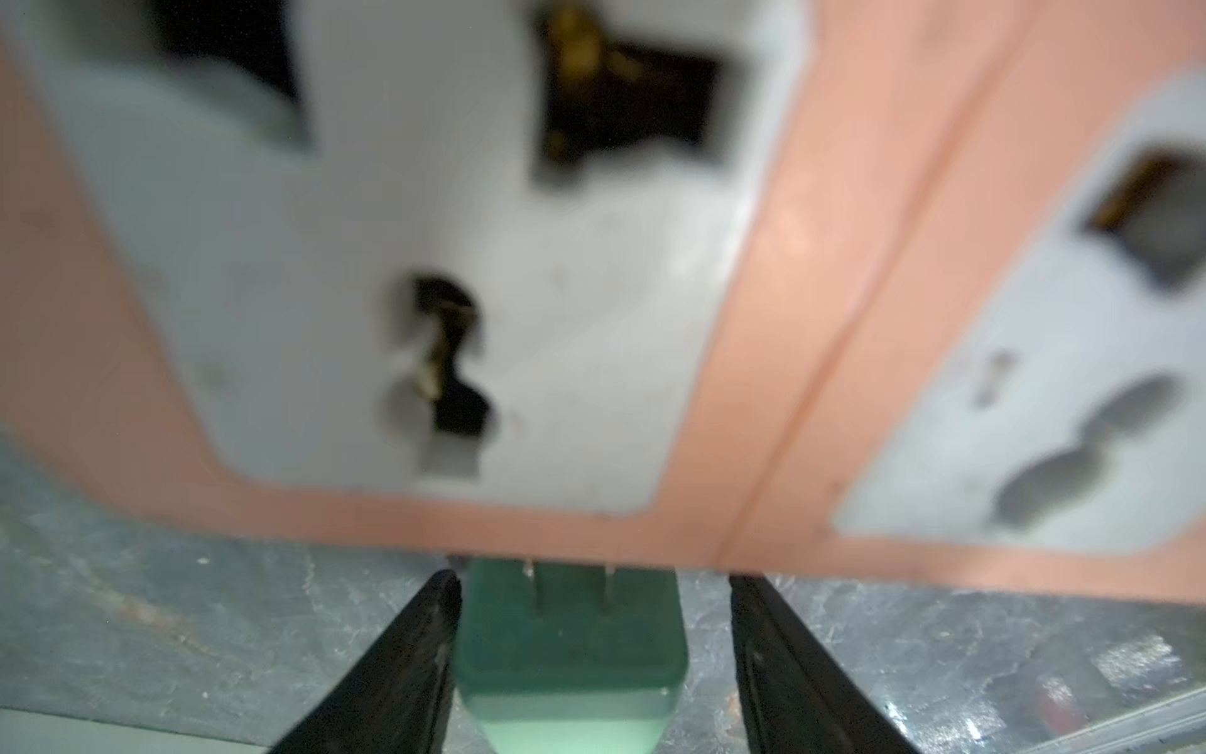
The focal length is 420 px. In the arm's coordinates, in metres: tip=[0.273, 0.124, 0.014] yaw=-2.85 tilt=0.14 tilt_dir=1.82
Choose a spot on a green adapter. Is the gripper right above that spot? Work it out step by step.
Green adapter: pixel (568, 651)
Going straight down, the gripper lands at: (595, 606)
Gap right in the image ≈ -0.005 m
Gap up in the image ≈ 0.018 m (measured parallel to the ground, though from here the point appears below the landing spot)
Image right, in the arm's axes = (cos(yaw), sin(yaw)) = (cos(-2.85), sin(-2.85)) = (-0.958, -0.287)
Image up, in the arm's axes = (-sin(yaw), cos(yaw)) = (0.287, -0.958)
Move = gap right × image right + gap up × image up = -0.005 × (-0.958, -0.287) + 0.018 × (0.287, -0.958) = (0.010, -0.016) m
Target = tip + move = (0.273, 0.124) + (0.010, -0.016) = (0.283, 0.108) m
Length of the move = √(0.010² + (-0.016)²) = 0.019 m
Lined up (within 0.02 m)? 0.019 < 0.02, so yes
